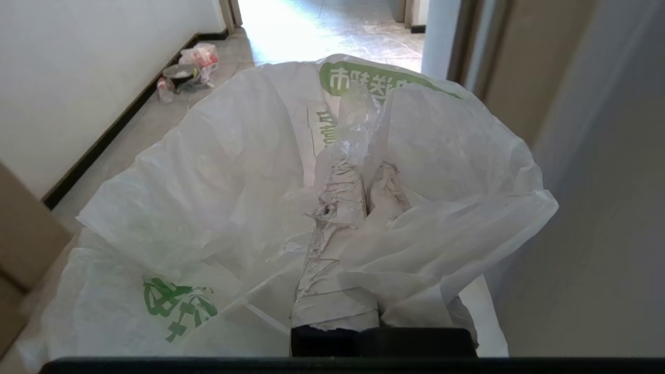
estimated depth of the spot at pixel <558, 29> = 31.1 cm
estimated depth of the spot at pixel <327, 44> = 202.1 cm
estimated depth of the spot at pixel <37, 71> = 108.6 cm
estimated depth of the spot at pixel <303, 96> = 21.7 cm
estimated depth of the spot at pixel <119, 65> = 146.1 cm
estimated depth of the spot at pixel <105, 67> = 137.7 cm
